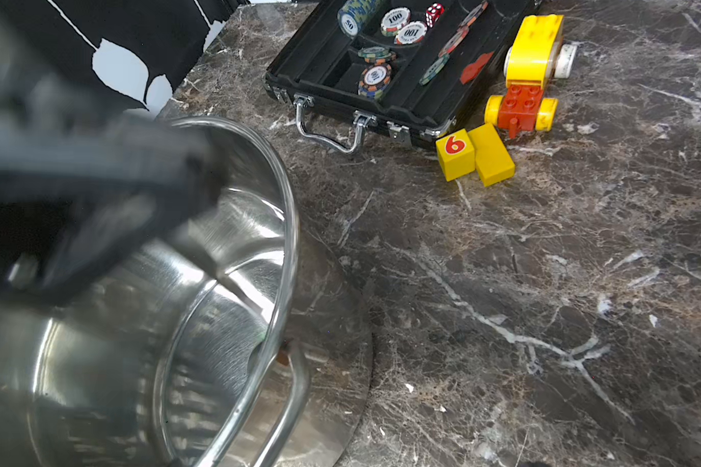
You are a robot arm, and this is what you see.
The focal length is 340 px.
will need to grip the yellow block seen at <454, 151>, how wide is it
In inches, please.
1.3 inches.
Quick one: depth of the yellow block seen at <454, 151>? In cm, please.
32.9 centimeters.
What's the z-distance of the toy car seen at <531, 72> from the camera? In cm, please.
30.2 centimeters.
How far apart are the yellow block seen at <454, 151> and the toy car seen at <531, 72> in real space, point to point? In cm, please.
8.6 centimeters.
